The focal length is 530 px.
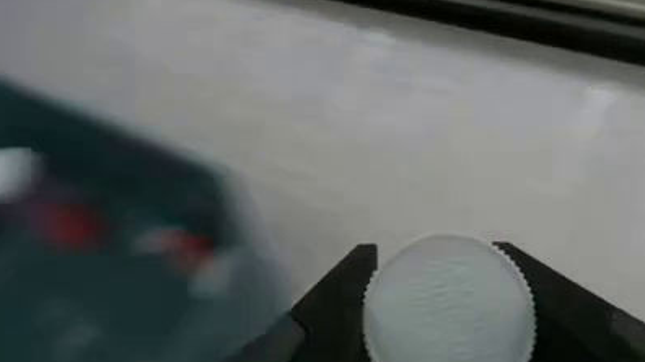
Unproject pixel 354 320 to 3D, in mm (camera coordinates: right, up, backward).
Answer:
(5, -19, -74)

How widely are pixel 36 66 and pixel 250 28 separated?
17.1cm

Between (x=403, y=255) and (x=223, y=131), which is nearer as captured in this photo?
(x=403, y=255)

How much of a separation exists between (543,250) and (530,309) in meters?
0.149

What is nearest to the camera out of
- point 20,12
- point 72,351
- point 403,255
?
point 403,255

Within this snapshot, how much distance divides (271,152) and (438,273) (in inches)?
8.73

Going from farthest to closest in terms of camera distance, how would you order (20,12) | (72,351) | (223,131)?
(20,12) → (223,131) → (72,351)

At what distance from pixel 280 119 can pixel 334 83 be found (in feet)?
0.118

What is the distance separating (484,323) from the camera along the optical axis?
0.070m

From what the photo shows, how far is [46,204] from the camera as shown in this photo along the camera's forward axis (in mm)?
261

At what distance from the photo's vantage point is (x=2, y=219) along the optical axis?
30.1cm

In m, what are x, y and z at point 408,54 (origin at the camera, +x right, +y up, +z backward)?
(0.048, 0.070, -0.291)

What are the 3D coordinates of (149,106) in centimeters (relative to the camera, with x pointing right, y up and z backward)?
(-10.6, 4.6, -34.6)

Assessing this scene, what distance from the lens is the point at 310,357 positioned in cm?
6.3

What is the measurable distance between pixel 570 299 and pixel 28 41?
46.0 cm

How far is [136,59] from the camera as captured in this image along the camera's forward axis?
37.6 cm

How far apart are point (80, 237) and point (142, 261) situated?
3.5 centimetres

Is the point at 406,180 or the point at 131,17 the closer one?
the point at 406,180

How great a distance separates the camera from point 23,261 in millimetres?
304

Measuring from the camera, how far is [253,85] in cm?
32.2

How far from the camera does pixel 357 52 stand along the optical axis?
0.306 meters

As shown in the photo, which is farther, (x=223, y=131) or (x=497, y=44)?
(x=223, y=131)

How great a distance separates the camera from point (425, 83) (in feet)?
0.907
